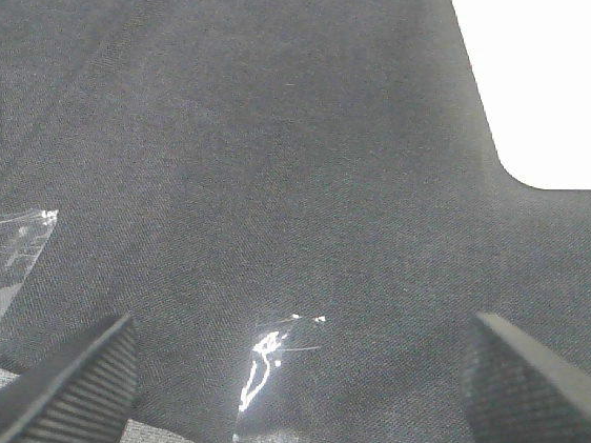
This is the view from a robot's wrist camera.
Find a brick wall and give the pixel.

Not found

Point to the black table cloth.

(279, 170)

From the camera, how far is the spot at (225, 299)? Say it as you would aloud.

Three hundred sixty-four millimetres

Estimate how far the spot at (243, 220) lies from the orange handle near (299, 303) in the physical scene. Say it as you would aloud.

Orange handle not found

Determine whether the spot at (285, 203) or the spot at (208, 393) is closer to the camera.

The spot at (208, 393)

